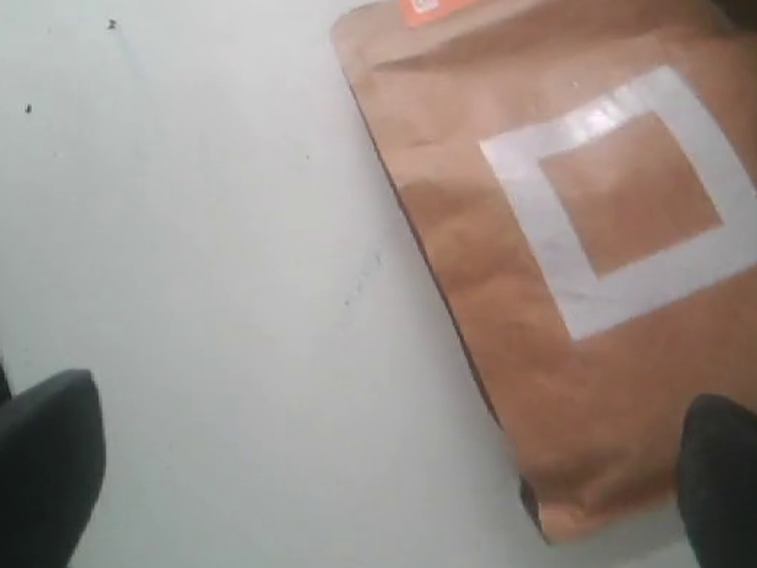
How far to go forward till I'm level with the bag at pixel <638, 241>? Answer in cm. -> 9.1 cm.
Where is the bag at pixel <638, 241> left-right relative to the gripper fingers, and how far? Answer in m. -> Right: 0.070 m.
